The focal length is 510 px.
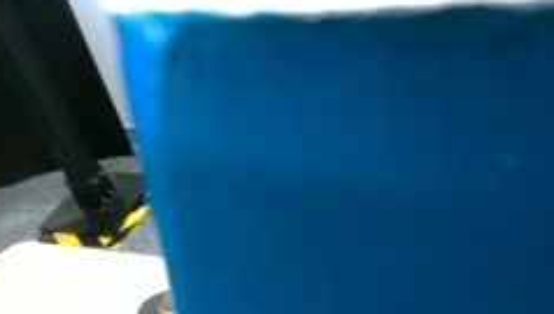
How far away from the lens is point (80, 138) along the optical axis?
1.515 m

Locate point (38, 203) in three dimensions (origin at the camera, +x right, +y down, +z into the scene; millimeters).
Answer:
(-800, 160, 1743)

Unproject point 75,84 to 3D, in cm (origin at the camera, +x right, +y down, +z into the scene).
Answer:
(-57.4, -20.4, 150.4)

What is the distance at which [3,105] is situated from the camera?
1.589 metres

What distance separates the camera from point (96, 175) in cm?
160.2

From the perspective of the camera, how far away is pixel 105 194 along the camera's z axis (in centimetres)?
164.6

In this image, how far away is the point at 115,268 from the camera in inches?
21.00

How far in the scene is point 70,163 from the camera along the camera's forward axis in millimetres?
1529

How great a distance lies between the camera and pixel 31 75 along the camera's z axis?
1.374 meters

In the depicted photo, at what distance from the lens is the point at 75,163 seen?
60.24 inches

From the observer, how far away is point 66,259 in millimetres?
564

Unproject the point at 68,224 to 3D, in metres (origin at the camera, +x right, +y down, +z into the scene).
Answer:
(-0.649, 0.214, 1.612)
